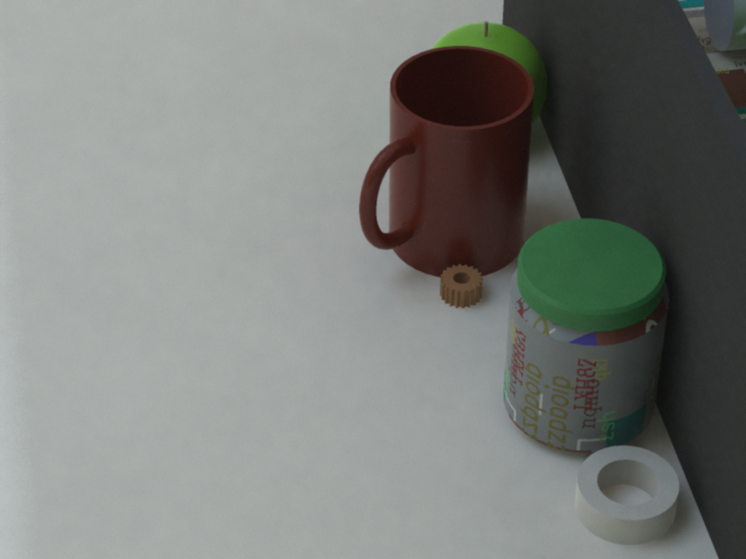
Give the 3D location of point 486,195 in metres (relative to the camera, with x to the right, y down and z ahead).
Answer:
(0.065, -0.048, 1.136)

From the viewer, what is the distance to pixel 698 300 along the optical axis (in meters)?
0.993

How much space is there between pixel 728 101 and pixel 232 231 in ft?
1.228

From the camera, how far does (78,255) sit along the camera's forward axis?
1.190 m

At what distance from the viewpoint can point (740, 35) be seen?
118.6 centimetres

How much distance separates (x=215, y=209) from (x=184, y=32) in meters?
0.195

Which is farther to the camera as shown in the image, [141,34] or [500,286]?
[141,34]

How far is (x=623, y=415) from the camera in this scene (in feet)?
3.437

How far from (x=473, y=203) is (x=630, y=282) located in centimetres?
15.0

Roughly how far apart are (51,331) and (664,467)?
0.358 meters

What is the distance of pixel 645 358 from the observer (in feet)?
3.375

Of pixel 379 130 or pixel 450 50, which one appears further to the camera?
pixel 379 130

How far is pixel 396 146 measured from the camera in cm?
111.5

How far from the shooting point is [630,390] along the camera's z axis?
1.037 meters

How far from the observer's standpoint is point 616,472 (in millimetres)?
1043

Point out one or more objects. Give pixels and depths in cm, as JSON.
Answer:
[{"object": "jar", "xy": [585, 335], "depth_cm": 100.9}, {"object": "gear", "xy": [461, 286], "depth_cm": 115.0}]

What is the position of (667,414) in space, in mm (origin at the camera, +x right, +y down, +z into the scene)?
(159, 73, 1076)

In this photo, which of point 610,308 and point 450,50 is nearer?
point 610,308
